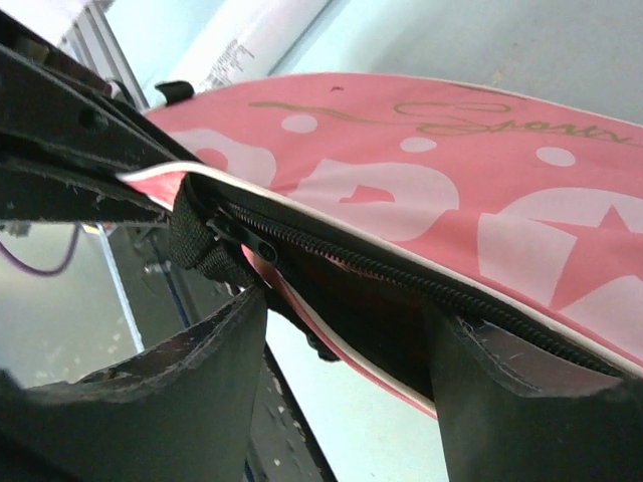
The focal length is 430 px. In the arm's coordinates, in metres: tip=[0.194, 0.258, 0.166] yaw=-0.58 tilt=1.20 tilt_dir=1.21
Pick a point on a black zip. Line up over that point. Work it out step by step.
Black zip: at (480, 306)
Going straight down, the gripper lands at: (342, 293)
Offset right in the image ≈ 0.049 m
Offset up in the image ≈ -0.009 m
Image right, in the arm's axes = (cos(yaw), sin(yaw)) = (cos(-0.58), sin(-0.58)) = (0.836, -0.548)
Image up, in the arm's axes = (-sin(yaw), cos(yaw)) = (0.548, 0.836)
Move = offset right · image right + offset up · image up = 0.049 · (0.836, -0.548) + (-0.009) · (0.548, 0.836) = (0.036, -0.034) m
Target = tip + move = (0.194, 0.258) + (0.036, -0.034) = (0.230, 0.224) m
Distance to move = √(0.036² + (-0.034)²) = 0.050 m
Lined up to begin with (within 0.02 m)? 0.050 ≥ 0.02, so no
